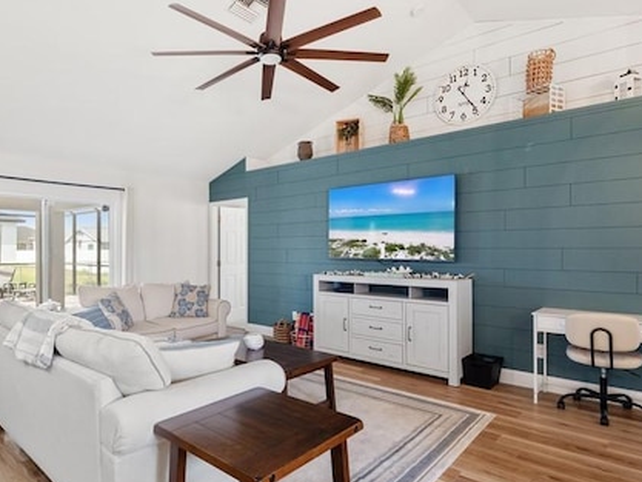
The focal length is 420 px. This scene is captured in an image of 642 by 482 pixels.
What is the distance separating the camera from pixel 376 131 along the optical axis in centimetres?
539

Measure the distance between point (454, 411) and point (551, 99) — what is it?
2.86 meters

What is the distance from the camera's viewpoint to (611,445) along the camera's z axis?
2.95 meters

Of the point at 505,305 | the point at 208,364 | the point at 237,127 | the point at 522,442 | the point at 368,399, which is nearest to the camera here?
the point at 208,364

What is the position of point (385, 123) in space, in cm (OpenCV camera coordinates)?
(75, -142, 532)

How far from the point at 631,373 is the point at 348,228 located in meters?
2.92

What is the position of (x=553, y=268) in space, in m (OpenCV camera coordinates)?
(2.03, 0.26, 4.04)

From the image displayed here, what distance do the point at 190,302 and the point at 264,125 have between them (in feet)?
8.38

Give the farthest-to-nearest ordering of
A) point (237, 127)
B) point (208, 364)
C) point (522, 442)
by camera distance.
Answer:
1. point (237, 127)
2. point (522, 442)
3. point (208, 364)

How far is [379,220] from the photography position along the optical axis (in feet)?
16.4

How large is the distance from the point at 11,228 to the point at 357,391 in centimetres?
455

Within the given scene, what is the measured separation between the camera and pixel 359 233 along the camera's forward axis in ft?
16.9

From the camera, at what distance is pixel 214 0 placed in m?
3.37

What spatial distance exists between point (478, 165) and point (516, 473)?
2860 mm

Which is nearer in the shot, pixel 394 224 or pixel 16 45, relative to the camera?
pixel 16 45

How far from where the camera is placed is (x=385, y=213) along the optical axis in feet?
16.3

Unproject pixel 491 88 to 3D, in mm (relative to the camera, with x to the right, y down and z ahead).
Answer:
(1679, -1527, 4555)

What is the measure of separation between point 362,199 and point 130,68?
9.34ft

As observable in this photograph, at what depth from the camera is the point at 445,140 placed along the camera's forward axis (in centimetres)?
463

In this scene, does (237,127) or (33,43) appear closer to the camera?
(33,43)

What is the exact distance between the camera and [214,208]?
6875 millimetres

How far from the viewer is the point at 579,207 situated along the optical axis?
3923mm

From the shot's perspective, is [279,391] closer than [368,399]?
Yes
